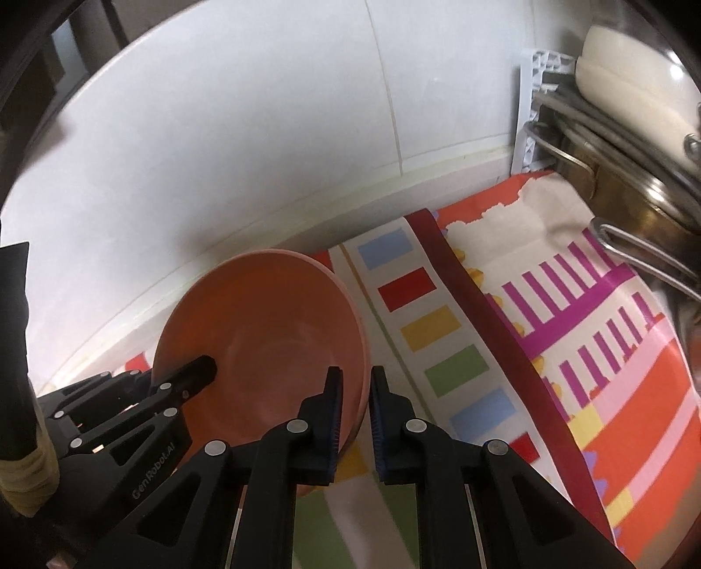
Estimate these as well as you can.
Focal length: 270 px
* **the surface at (495, 325) → the surface at (551, 386) length:** 6.1 centimetres
* **line length the surface at (341, 476) to the surface at (558, 457):** 14.2 centimetres
* **the surface at (551, 386) camera range:** 14.0 centimetres
* **3D dist the surface at (460, 463) to the surface at (258, 404):** 12.1 centimetres
* **lens-to-surface at (495, 325) distance:** 17.3 centimetres
* **estimated depth of the surface at (183, 286):** 20.6 centimetres
* **measured depth of the surface at (558, 457):** 11.4 centimetres
* **the surface at (341, 476) observed depth:** 14.3 centimetres
